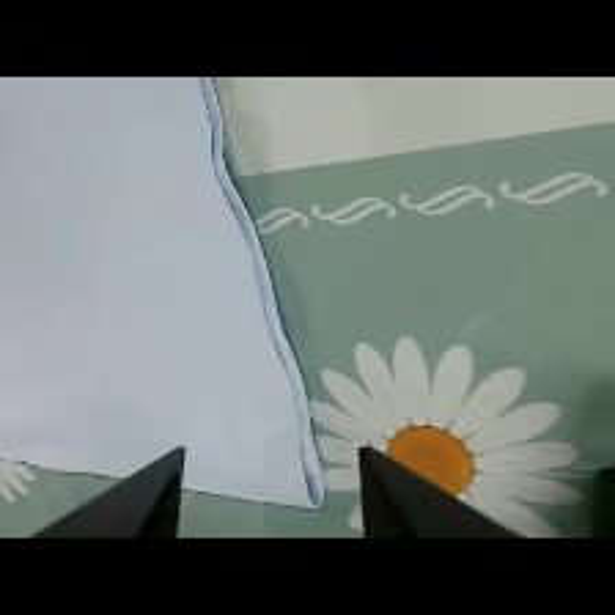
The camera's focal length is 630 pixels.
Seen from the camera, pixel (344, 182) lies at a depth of 24.2 cm.
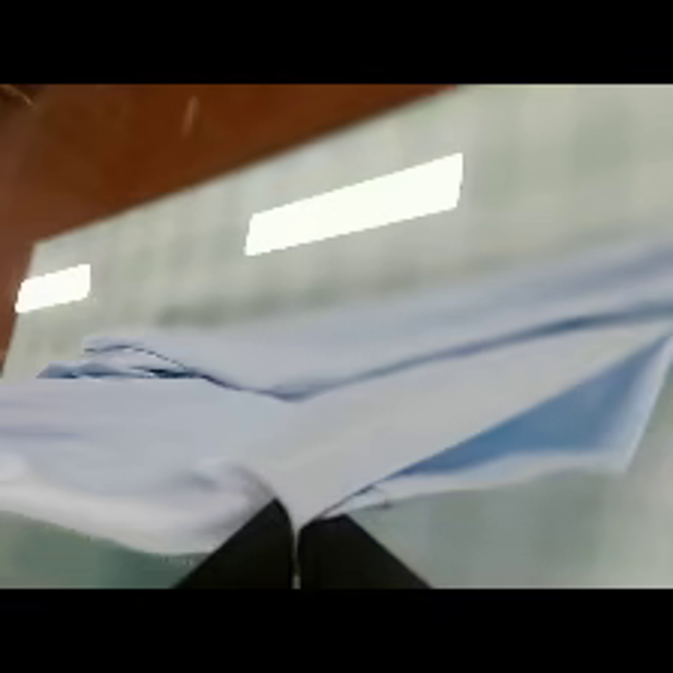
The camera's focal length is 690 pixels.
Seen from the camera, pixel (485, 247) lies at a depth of 50.9 cm.
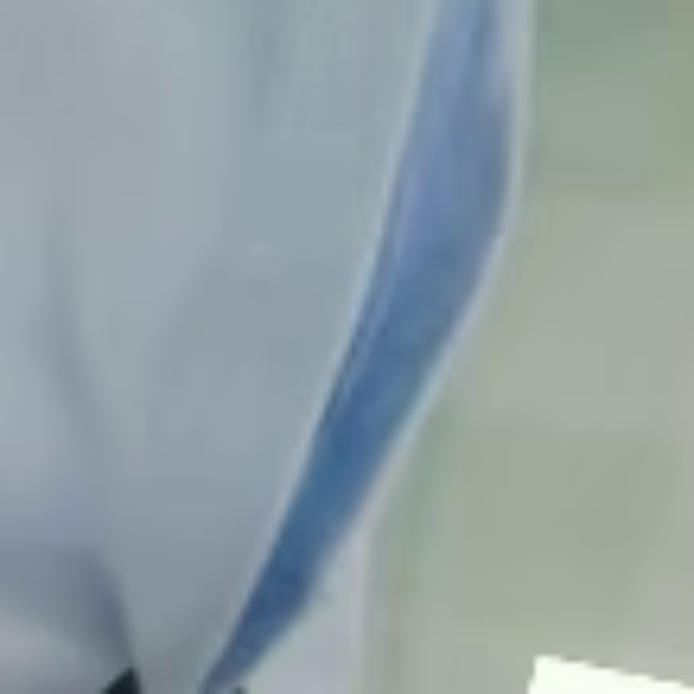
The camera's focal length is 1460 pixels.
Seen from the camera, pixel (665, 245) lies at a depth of 23.1 cm.
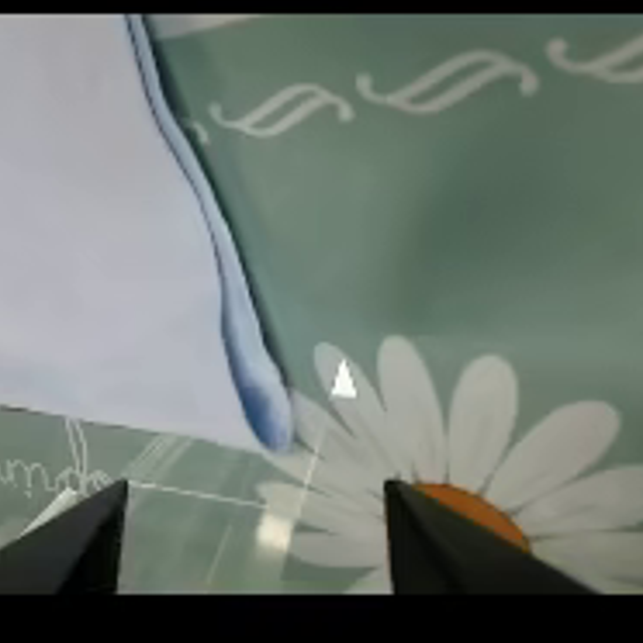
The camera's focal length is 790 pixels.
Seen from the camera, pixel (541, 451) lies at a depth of 17.8 cm.
